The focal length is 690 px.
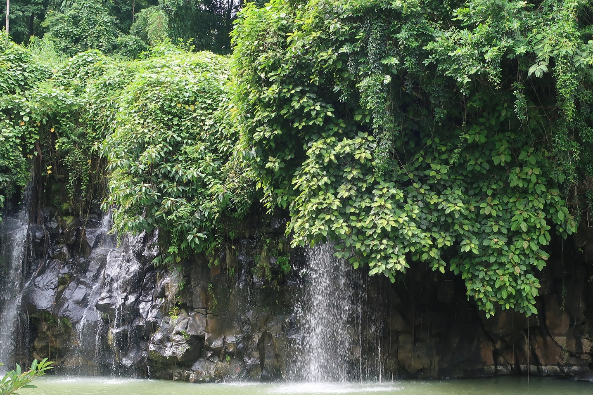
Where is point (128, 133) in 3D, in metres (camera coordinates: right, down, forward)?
(-3.02, -1.18, 12.94)

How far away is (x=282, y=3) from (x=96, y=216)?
671 centimetres

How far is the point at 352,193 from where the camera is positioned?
9.73m

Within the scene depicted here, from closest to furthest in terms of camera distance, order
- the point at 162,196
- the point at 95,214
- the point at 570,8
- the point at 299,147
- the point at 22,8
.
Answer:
the point at 570,8 → the point at 299,147 → the point at 162,196 → the point at 95,214 → the point at 22,8

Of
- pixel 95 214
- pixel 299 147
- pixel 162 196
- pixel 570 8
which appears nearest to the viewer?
pixel 570 8

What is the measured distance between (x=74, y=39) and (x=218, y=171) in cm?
1284

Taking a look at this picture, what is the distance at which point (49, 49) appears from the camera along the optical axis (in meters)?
20.3

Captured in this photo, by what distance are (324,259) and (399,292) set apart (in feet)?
4.85

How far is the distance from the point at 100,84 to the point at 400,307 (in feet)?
26.3

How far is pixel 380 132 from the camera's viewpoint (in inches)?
385

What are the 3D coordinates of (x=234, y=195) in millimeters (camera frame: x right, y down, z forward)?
(-1062, -47, 12274)

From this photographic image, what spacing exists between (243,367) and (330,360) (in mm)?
1559

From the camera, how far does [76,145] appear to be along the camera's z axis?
50.0ft

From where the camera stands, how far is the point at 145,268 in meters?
13.8

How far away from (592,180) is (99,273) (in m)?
9.63

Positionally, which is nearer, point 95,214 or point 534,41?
point 534,41

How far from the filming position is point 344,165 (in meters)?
10.0

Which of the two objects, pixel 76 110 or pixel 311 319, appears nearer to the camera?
pixel 311 319

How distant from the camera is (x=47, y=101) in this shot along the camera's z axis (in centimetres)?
1512

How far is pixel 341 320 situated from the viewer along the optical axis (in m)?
12.2

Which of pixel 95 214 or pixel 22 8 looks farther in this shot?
pixel 22 8

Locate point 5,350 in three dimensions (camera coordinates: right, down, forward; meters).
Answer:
(-5.73, 3.04, 14.60)

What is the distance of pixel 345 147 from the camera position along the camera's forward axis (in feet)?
32.3
